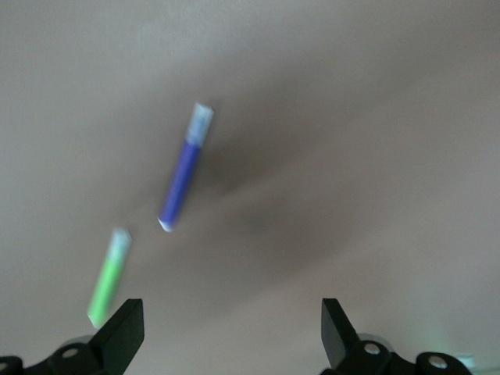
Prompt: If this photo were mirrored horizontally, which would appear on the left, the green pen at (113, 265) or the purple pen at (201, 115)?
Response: the purple pen

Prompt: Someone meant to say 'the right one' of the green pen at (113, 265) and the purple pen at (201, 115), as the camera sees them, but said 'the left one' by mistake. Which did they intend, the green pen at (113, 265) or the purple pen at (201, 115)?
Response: the purple pen

